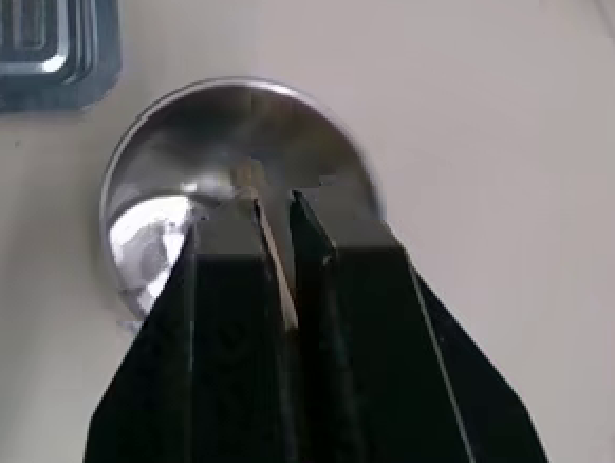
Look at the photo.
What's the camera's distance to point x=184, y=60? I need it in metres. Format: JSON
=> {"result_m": 0.276}
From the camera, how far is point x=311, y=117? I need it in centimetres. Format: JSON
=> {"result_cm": 22.1}
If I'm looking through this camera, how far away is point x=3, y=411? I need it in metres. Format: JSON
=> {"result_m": 0.237}
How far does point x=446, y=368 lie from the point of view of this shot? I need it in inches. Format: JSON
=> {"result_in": 2.7}
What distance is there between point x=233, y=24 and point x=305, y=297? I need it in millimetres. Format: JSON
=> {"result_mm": 222}
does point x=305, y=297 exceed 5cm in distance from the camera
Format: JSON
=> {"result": true}
